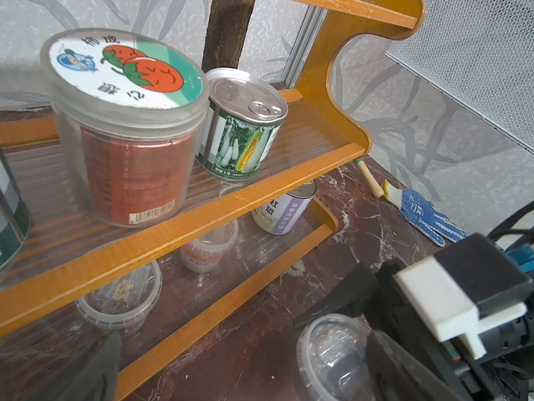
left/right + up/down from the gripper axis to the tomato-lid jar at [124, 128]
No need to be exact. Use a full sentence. The sideways and vertical offset from the gripper's axis to the tomato-lid jar at [124, 128] is 6 cm left and 6 cm up.
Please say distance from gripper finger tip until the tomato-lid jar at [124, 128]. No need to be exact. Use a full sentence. From the end effector fingertips to the tomato-lid jar at [124, 128] it is 10 cm.
